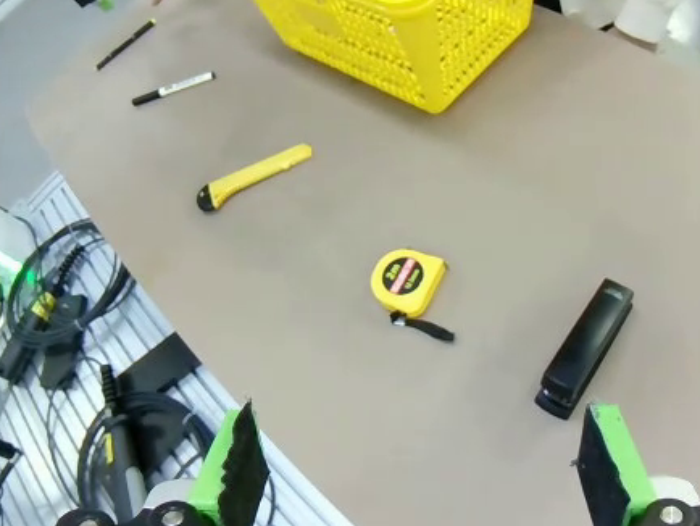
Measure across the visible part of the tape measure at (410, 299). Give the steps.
Real span ≈ 7.5 cm
Endpoints: (405, 248), (414, 329)
Apparent span = √((414 − 405)² + (329 − 248)²) = 81 px
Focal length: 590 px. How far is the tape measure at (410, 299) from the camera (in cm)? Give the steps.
Distance from the camera = focal length × real span ÷ apparent span = 590 × 7.5 ÷ 81 = 54.6 cm
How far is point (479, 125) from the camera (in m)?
0.631
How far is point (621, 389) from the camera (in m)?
0.458
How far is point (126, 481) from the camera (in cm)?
58.9
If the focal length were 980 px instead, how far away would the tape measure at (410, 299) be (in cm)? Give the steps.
Distance from the camera = focal length × real span ÷ apparent span = 980 × 7.5 ÷ 81 = 90.7 cm
